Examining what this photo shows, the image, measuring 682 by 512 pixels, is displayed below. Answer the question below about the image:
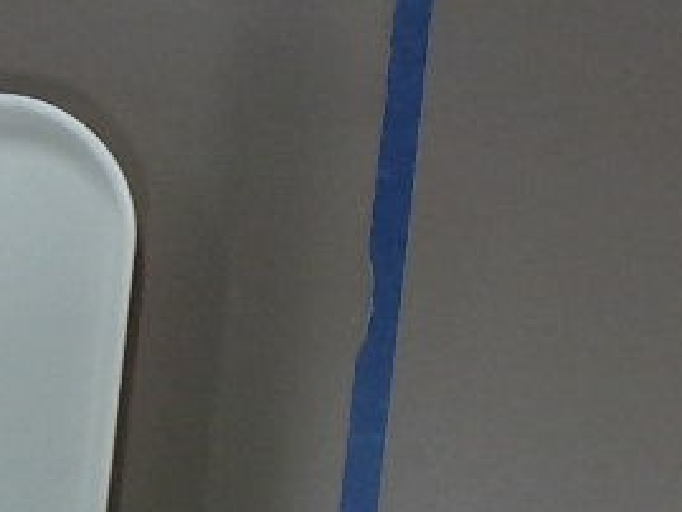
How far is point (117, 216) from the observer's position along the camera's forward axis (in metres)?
0.314

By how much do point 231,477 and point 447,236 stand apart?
86mm

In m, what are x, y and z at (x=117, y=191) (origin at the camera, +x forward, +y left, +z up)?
(0.311, 0.058, 0.017)

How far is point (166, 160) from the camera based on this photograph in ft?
1.041

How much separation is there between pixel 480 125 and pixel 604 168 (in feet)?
0.116

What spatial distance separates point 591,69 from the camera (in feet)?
1.005

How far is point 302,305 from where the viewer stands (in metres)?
0.318

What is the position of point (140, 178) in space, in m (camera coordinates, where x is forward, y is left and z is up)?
(0.318, 0.053, 0.021)

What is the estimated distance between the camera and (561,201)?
0.310 metres

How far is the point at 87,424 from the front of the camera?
32.1 centimetres

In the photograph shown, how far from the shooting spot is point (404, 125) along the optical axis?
0.312m

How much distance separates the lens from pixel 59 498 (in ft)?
1.060

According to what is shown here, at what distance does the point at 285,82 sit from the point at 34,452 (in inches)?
4.65

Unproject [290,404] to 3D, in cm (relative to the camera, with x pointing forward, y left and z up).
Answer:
(32.1, 1.3, -3.9)

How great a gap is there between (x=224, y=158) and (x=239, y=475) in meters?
0.085

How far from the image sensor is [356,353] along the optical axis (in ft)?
1.043

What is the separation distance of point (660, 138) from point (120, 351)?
154 millimetres

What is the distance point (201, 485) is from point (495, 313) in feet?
0.299
